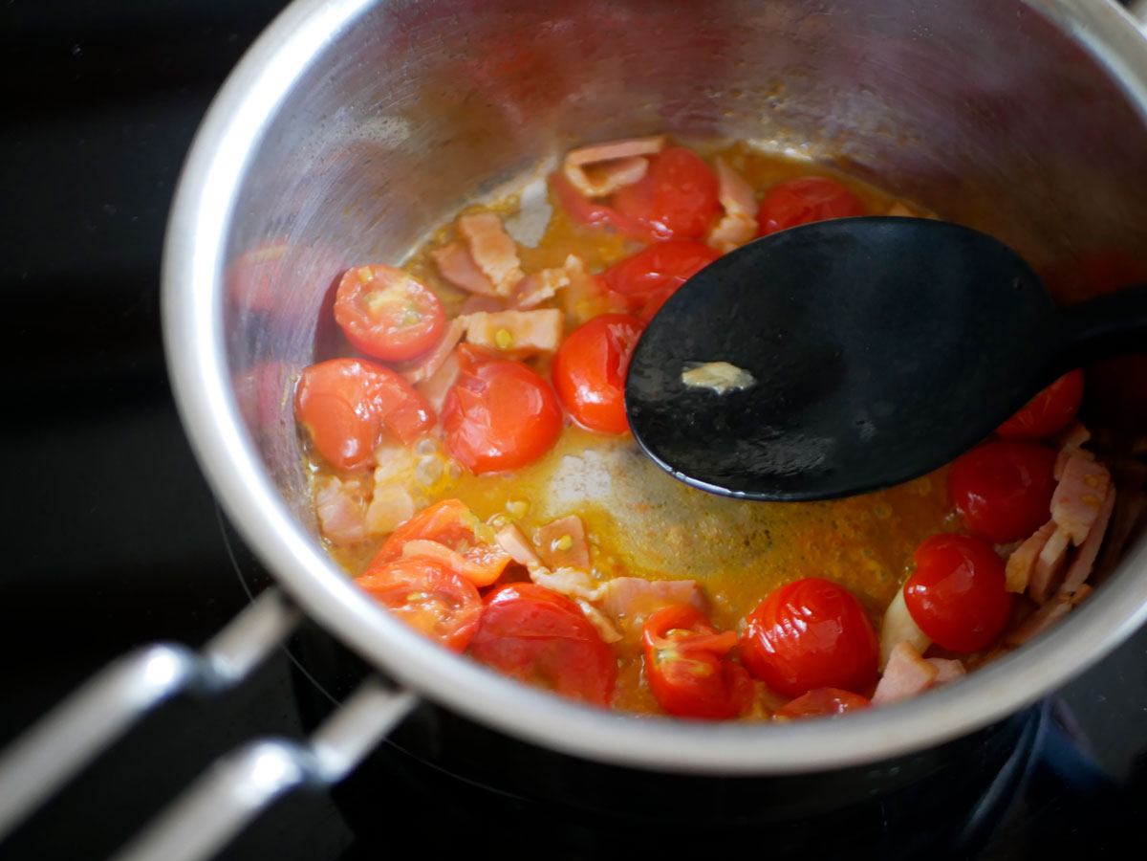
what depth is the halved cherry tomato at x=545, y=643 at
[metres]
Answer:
I'd estimate 0.288m.
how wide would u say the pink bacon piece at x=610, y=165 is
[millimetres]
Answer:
Something like 11mm.
